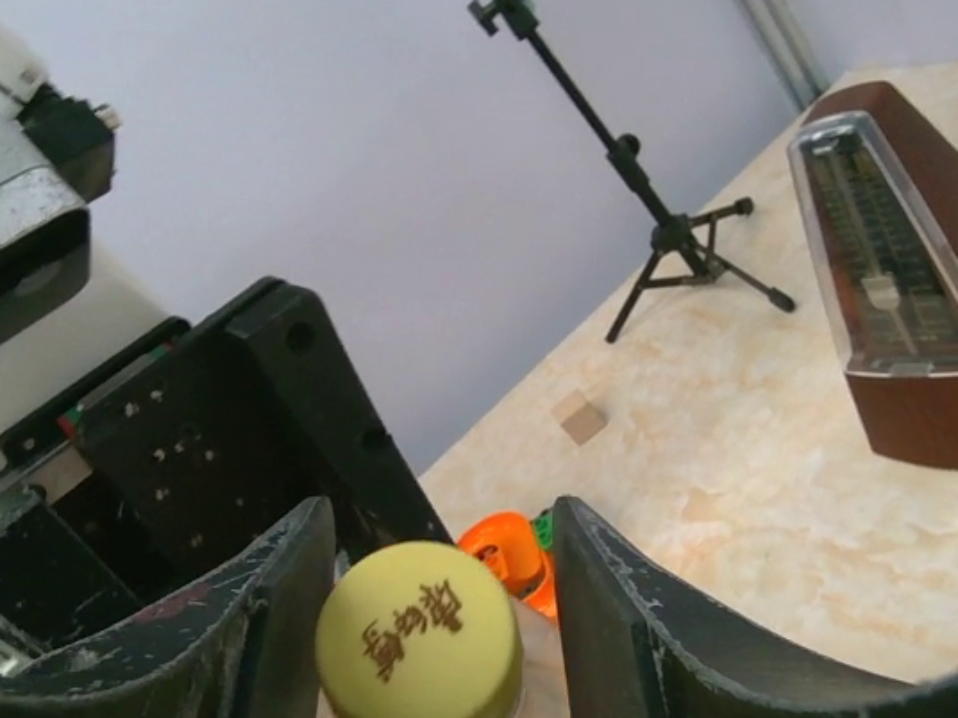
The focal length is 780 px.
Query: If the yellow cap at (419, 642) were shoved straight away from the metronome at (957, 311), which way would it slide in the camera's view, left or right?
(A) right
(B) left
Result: B
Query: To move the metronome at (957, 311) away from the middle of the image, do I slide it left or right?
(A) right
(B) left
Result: A
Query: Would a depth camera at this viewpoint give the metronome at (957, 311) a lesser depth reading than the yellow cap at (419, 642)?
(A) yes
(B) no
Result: B
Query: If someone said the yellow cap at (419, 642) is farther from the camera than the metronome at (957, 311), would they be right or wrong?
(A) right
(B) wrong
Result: B
